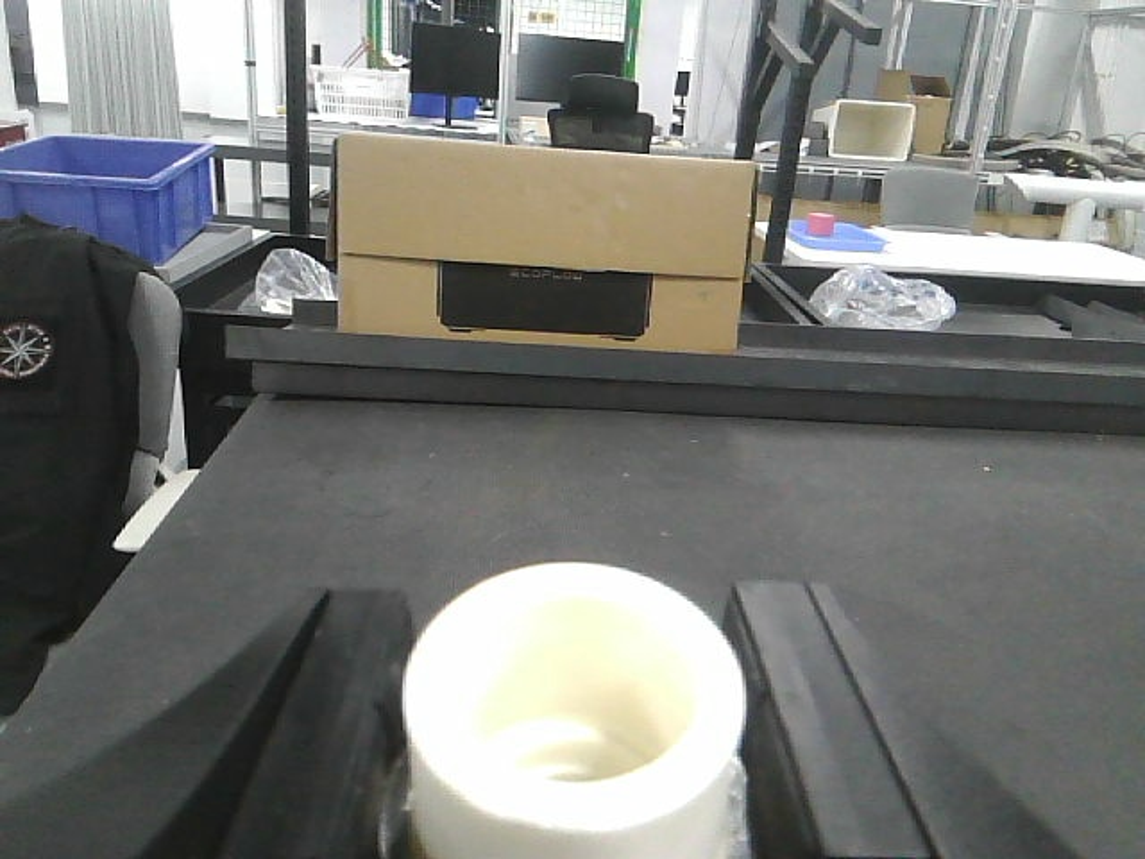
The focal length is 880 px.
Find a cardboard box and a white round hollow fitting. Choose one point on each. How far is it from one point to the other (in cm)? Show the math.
Cardboard box: pixel (541, 244), depth: about 95.5 cm
White round hollow fitting: pixel (573, 707), depth: about 10.1 cm
Offset in the image plane: about 19.5 cm
Depth offset = 95.5 - 10.1 = 85.4 cm
Distance = sqrt(offset in the image plane^2 + depth offset^2) = sqrt(19.5^2 + 85.4^2) = 87.6 cm
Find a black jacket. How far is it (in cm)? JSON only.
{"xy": [63, 446], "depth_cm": 103.1}
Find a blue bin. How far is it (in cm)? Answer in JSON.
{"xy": [110, 190], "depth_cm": 138.0}
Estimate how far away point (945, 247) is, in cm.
226.0
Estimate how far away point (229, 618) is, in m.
0.620
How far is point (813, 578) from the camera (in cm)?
71.6
